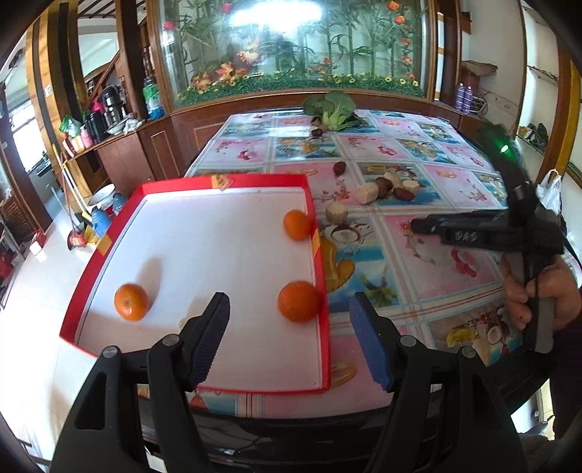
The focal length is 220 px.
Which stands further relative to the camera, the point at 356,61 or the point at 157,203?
the point at 356,61

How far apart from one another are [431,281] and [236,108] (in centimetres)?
135.6

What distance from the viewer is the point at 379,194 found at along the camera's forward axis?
0.29m

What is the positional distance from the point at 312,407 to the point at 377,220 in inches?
8.65

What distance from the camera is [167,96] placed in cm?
104.8

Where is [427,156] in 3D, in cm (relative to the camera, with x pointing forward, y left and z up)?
(39.8, -30.6, 18.4)

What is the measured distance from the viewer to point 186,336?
7.4 centimetres

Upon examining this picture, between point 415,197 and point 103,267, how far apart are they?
0.44 meters

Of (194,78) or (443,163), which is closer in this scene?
(443,163)

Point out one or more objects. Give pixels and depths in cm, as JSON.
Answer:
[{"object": "aquarium", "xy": [298, 47], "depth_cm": 97.7}, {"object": "red-rimmed white tray", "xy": [321, 277], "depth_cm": 18.2}]

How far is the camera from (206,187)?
30.1 centimetres

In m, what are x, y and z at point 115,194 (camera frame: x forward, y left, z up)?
(1.183, 1.195, 0.312)

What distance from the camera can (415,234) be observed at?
242 mm

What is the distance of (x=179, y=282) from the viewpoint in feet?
0.66

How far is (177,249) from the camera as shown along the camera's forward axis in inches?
9.11

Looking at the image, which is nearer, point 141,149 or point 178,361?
point 178,361

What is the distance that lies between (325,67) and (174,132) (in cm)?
105.3

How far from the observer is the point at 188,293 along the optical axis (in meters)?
0.19
